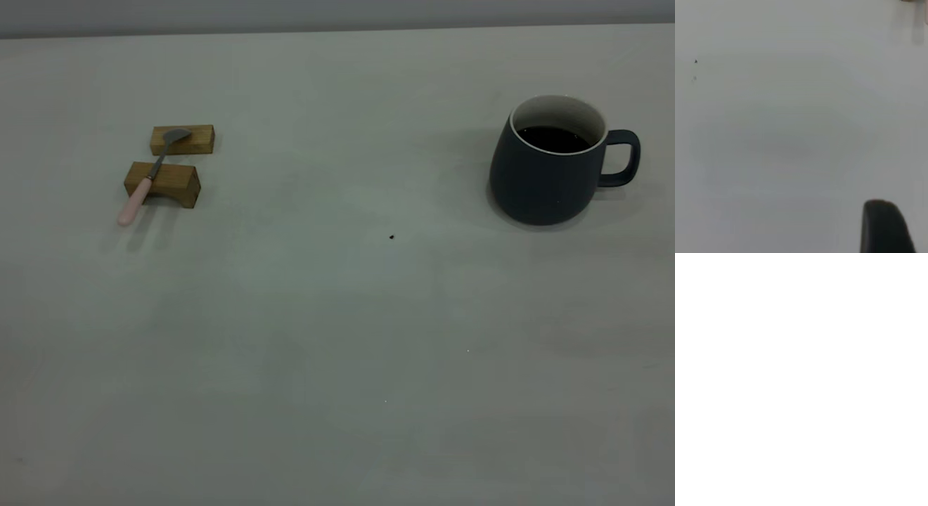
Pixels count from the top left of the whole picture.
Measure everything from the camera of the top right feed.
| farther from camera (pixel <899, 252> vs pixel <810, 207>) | pixel <810, 207> |
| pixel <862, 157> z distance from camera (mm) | 519 |
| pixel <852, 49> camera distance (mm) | 579 |
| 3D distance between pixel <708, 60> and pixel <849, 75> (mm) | 159 |
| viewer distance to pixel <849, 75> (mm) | 563 |
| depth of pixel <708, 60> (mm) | 567 |
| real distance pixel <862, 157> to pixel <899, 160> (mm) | 37 |
